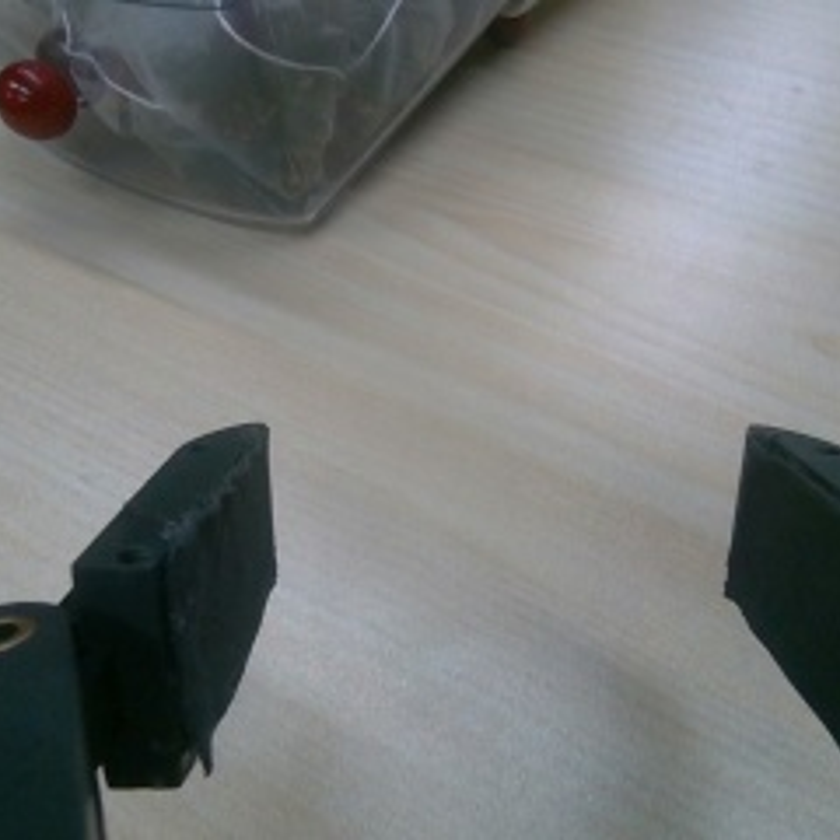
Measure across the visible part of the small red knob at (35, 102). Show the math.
Actual size ≈ 1.7 cm
Edges: (35, 61), (35, 138)
Apparent size = 138 - 61 = 77 px
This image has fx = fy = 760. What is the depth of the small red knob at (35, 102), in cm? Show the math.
Distance from the camera = focal length × actual size / apparent size = 760 × 1.7 / 77 = 16.8 cm
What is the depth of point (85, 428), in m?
0.16
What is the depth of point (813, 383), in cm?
16.8
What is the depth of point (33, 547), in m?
0.14
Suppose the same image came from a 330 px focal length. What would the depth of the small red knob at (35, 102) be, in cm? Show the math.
Distance from the camera = focal length × actual size / apparent size = 330 × 1.7 / 77 = 7.3 cm
